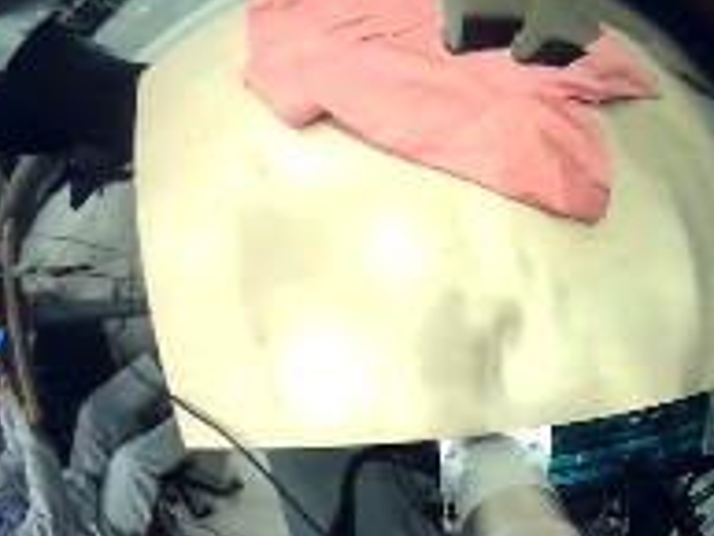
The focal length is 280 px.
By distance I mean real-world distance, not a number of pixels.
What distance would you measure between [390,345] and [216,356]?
22.1cm

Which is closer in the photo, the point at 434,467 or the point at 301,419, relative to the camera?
the point at 301,419

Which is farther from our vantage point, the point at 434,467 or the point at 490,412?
the point at 434,467

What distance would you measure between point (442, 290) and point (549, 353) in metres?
0.123

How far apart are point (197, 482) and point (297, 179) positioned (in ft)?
5.217

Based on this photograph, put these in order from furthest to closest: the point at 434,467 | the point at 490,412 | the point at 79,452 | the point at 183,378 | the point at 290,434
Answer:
the point at 79,452 → the point at 434,467 → the point at 183,378 → the point at 290,434 → the point at 490,412

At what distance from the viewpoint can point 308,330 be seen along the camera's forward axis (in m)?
0.292

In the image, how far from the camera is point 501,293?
0.259 metres

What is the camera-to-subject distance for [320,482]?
407mm

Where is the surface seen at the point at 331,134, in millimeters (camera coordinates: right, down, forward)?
(-25, -154, 324)

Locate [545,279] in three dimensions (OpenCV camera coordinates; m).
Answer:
(0.181, -0.003, 0.253)

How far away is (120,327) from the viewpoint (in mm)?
1336

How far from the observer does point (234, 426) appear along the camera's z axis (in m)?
0.293

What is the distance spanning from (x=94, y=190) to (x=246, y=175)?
3.636ft

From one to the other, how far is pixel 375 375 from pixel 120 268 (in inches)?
73.33

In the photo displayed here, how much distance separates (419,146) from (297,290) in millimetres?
195

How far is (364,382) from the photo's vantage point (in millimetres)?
270

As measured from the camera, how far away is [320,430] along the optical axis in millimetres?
269

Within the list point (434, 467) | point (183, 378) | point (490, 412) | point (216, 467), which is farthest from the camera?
point (216, 467)

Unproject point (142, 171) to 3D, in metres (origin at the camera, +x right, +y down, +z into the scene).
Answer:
(-0.340, -0.196, 0.402)

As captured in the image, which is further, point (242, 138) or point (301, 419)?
point (242, 138)

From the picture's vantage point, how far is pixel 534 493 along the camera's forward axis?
0.143 metres

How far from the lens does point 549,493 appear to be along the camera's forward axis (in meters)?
0.146
